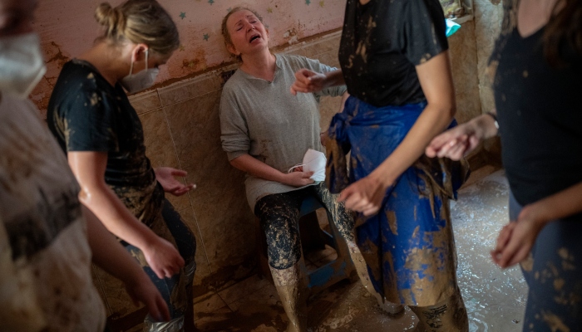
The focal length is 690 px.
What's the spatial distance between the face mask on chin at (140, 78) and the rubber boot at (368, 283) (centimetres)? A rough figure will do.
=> 110 centimetres.
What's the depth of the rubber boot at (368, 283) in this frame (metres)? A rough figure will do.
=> 2.52 metres.
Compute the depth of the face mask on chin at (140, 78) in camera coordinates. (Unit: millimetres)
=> 2123 millimetres.
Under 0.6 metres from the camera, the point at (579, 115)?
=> No.
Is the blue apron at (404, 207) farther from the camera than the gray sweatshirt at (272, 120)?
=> No.
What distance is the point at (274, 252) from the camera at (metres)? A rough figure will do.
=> 2.50 metres.
